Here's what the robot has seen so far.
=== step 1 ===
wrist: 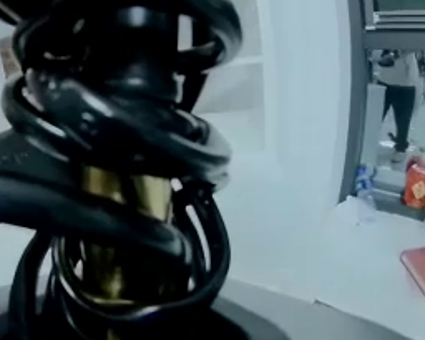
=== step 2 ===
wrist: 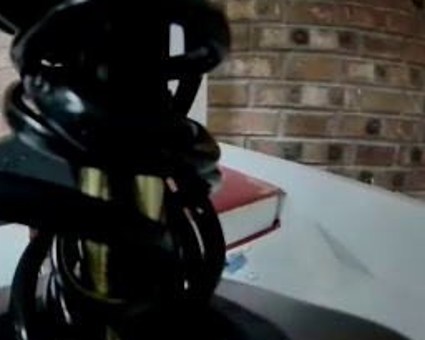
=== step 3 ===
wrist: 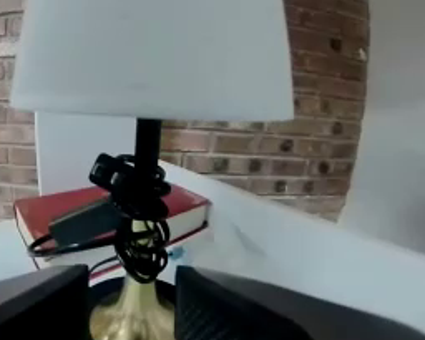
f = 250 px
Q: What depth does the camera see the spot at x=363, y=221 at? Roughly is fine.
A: 76 cm
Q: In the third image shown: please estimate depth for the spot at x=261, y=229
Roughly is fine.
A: 36 cm
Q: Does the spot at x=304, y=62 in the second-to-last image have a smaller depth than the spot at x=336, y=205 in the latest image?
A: yep
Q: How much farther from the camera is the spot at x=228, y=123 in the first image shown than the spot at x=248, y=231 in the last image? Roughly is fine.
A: 45 cm
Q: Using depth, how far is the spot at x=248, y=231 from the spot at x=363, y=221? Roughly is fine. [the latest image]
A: 56 cm
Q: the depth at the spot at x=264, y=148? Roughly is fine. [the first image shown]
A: 66 cm
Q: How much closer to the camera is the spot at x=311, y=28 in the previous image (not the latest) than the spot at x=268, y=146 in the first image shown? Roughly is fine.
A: 17 cm
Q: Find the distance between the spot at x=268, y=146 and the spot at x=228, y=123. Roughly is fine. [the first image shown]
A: 21 cm
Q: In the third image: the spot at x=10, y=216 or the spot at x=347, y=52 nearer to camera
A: the spot at x=10, y=216
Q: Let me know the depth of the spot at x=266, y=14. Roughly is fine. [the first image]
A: 52 cm
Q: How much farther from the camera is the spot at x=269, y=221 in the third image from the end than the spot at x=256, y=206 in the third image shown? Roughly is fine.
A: 34 cm
